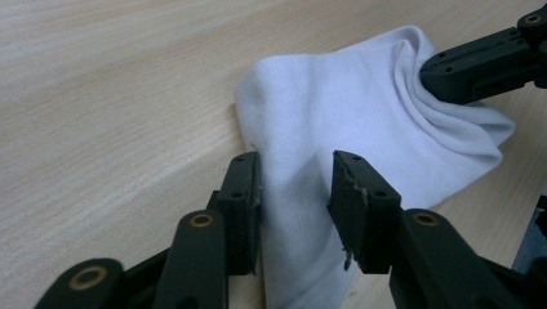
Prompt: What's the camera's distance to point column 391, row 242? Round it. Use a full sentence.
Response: The depth of point column 391, row 242 is 7 centimetres.

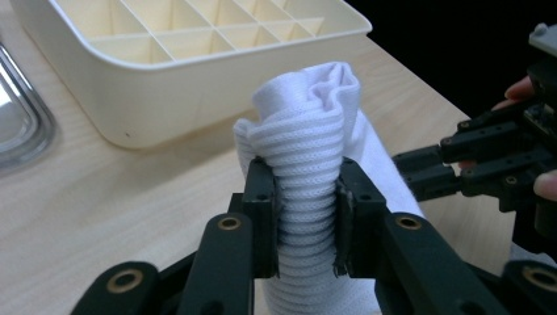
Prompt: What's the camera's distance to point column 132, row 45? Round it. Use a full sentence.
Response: The depth of point column 132, row 45 is 20 centimetres.

